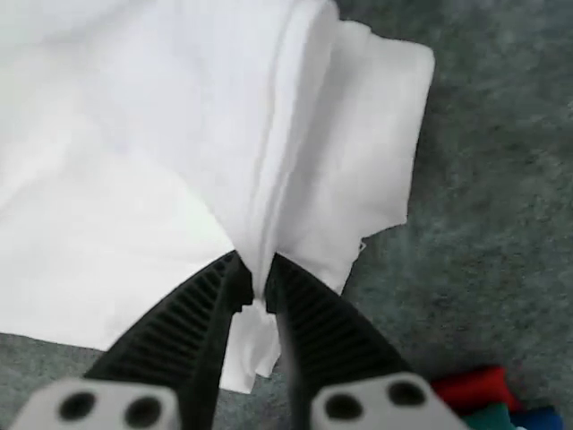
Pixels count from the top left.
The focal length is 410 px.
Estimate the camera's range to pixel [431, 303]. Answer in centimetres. 18.3 centimetres
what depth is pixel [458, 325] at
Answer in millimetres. 190 millimetres
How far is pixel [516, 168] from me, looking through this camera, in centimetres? 14.6 centimetres
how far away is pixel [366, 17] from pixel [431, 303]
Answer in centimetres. 12.4 centimetres
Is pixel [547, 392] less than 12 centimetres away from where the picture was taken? no
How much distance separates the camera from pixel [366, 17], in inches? 4.8 inches
